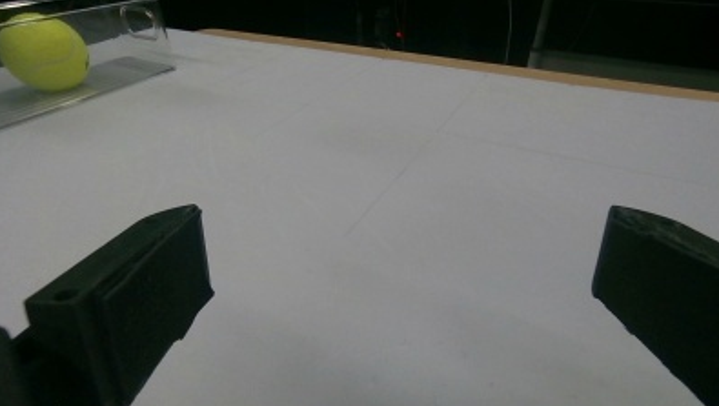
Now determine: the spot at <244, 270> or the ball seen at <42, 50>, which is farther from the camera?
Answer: It would be the ball seen at <42, 50>.
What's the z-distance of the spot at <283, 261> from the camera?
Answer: That's 19.1 cm.
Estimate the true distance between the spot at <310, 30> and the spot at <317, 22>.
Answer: About 3.8 cm.
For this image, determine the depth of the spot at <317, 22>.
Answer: Maybe 145.2 cm.
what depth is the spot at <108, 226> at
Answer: The spot at <108, 226> sits about 21.5 cm away.
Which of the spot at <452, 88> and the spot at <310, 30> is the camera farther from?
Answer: Farther: the spot at <310, 30>
